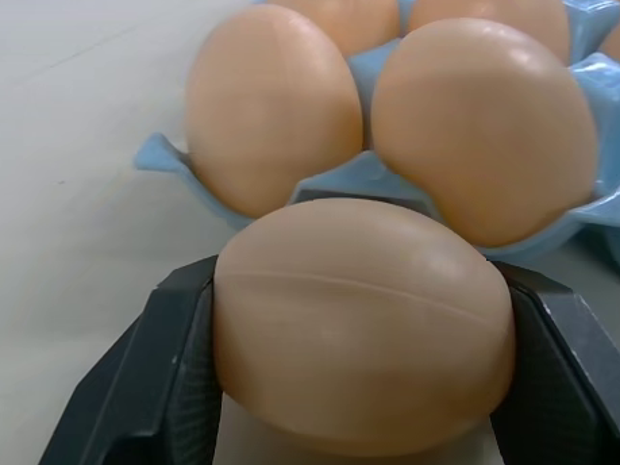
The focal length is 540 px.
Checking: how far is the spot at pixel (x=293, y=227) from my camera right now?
Approximately 3.2 in.
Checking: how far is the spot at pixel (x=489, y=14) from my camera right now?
Approximately 4.9 in.
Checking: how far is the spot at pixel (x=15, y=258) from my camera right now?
Approximately 4.9 in.
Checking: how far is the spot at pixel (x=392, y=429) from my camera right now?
Approximately 2.9 in.
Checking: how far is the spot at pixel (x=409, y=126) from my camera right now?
Approximately 3.8 in.
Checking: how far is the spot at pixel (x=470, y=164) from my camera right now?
Approximately 3.6 in.
